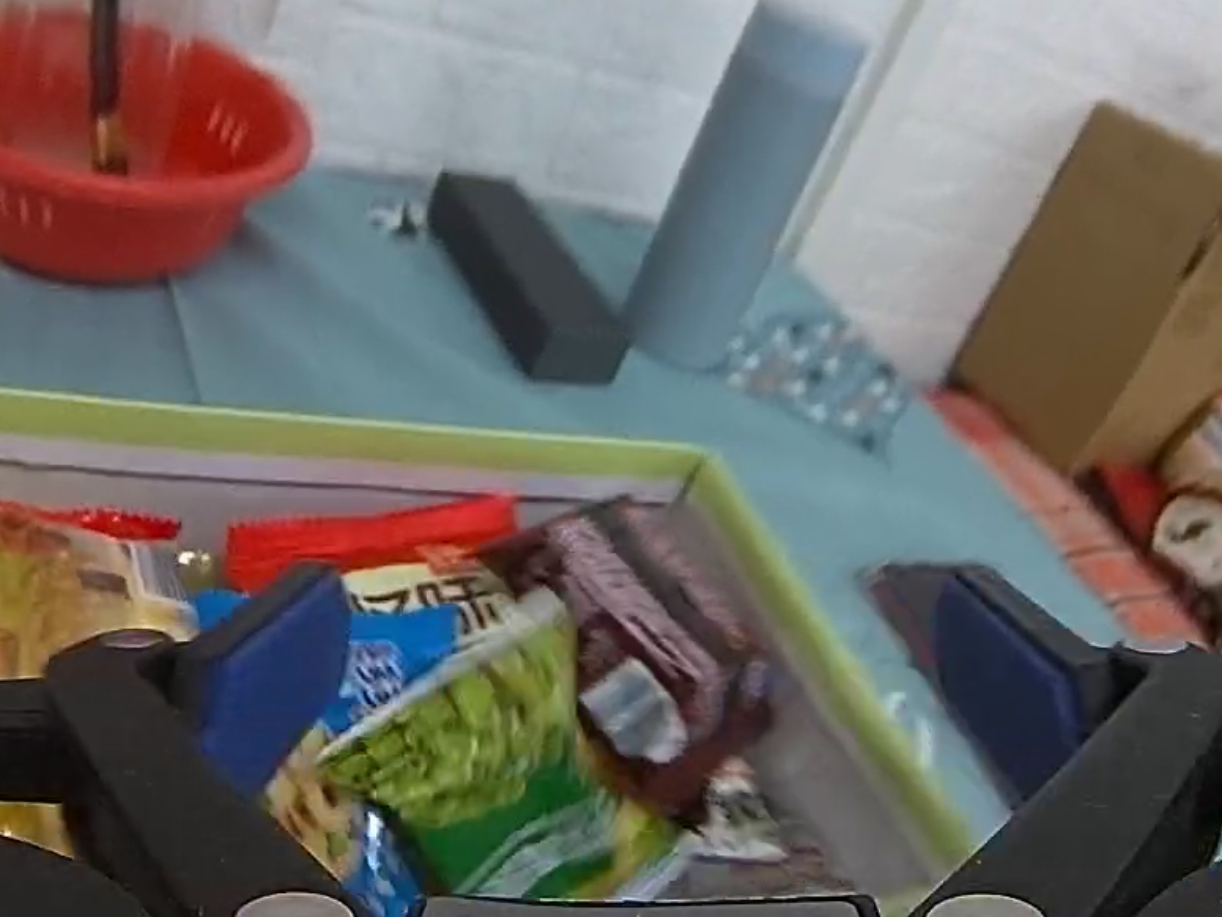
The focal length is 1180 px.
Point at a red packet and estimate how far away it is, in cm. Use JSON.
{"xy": [362, 533], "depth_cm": 29.5}
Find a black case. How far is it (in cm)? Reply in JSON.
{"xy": [528, 297], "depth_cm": 53.5}
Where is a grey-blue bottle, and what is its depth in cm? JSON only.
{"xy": [748, 178], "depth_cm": 55.6}
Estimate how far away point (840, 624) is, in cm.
45.7
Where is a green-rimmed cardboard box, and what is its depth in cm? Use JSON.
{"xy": [189, 427], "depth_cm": 27.5}
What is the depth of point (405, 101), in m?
0.64
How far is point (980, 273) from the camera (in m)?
0.91
